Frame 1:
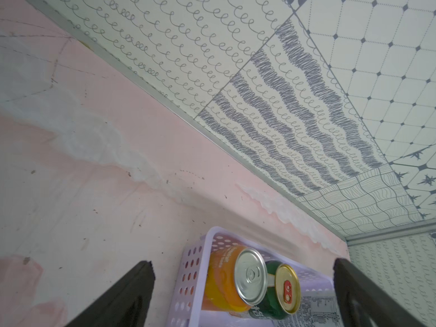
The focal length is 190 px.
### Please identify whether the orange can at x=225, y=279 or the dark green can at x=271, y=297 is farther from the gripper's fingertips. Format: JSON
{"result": "dark green can"}

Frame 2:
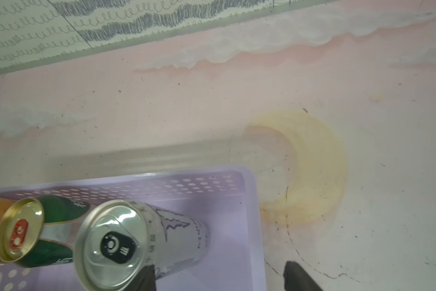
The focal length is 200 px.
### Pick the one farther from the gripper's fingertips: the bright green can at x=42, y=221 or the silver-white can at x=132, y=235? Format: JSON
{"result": "bright green can"}

